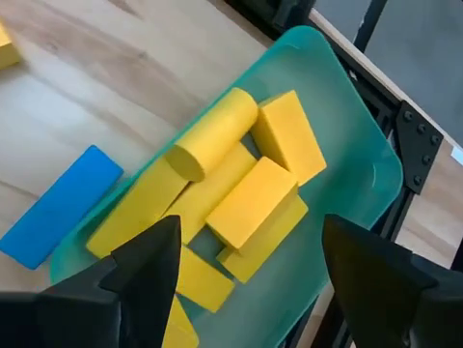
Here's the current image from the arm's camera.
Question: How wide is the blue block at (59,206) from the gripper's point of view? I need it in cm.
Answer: ~2.4cm.

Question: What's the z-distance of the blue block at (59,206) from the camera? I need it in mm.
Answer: ~176mm.

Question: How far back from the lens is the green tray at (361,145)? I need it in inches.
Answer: ~8.6in.

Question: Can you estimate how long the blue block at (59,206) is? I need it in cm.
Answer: ~7.5cm.

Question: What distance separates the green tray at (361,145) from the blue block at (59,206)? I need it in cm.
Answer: ~19.8cm.

